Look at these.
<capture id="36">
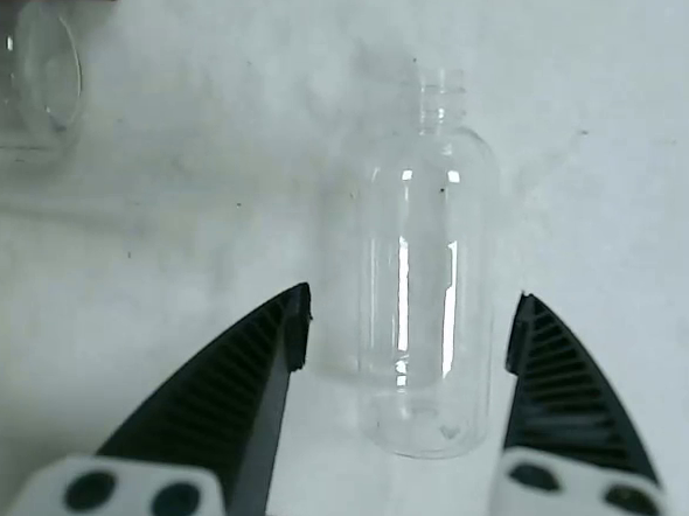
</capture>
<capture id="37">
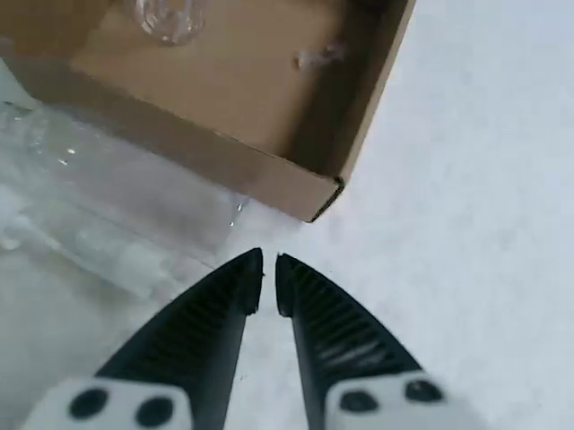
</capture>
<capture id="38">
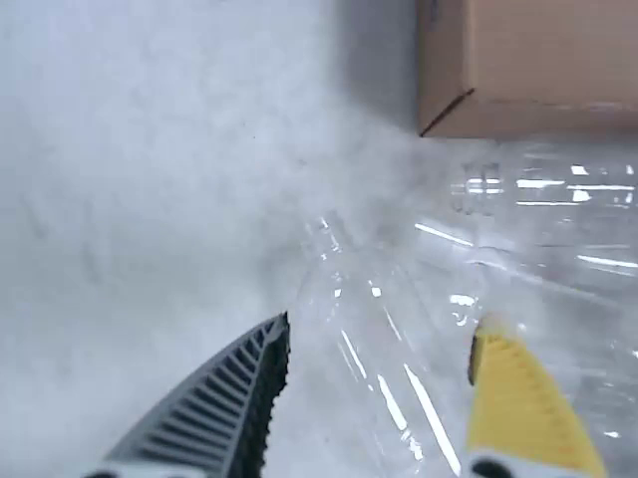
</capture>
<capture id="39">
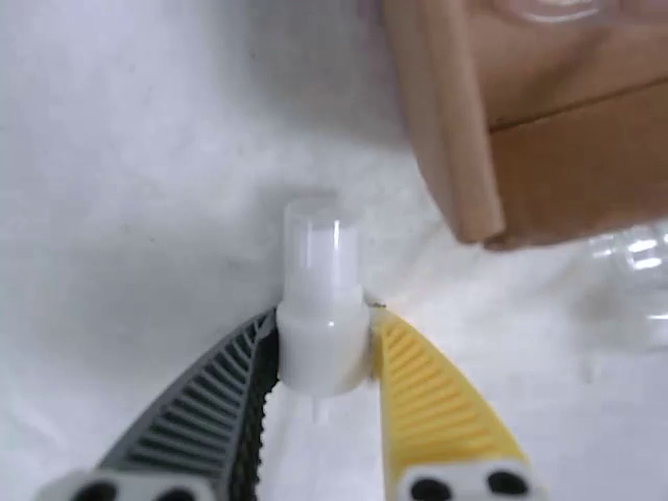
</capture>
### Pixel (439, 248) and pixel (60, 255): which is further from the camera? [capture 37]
Pixel (439, 248) is further.

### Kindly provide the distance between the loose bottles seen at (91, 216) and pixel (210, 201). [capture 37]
5.6 centimetres

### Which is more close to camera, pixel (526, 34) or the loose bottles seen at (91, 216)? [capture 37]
The loose bottles seen at (91, 216), I think.

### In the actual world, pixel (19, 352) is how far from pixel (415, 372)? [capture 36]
Straight line: 13.9 centimetres.

